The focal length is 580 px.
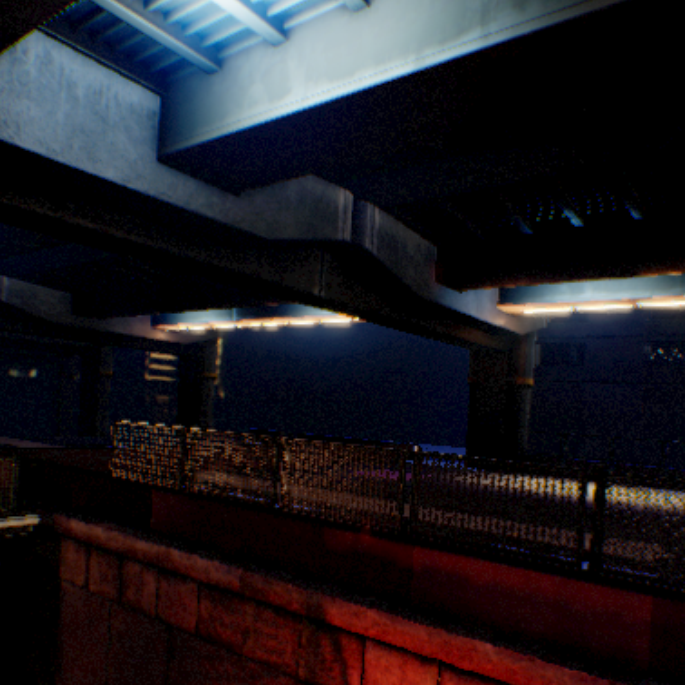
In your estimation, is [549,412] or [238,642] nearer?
[238,642]

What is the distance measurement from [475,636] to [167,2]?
35.4 feet

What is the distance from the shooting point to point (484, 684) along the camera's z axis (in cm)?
638

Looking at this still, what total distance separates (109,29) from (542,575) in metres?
11.7

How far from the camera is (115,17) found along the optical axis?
423 inches

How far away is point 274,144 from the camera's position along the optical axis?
38.8 ft

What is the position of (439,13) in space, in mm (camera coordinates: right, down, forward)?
(1443, -4579, 8849)

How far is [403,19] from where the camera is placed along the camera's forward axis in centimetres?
928

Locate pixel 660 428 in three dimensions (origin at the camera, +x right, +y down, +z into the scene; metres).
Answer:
(19.95, 5.42, 34.08)

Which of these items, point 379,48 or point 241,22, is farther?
point 241,22

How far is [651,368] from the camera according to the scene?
3504 centimetres

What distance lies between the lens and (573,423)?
4191cm

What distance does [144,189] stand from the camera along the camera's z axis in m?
12.8

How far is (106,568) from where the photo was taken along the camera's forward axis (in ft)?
38.6

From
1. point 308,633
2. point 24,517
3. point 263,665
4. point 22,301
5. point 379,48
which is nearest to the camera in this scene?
point 308,633

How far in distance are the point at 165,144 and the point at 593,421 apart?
1285 inches

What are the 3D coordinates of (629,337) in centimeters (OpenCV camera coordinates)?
(1866, -18, 3620)

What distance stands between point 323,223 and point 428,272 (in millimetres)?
5660

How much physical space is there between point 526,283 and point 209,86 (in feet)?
42.6

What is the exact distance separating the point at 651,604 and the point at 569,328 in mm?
35686

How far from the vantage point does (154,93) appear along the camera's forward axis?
13.1m

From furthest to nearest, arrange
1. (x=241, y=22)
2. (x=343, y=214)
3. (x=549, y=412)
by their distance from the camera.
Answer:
(x=549, y=412), (x=343, y=214), (x=241, y=22)

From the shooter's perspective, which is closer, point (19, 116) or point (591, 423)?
point (19, 116)
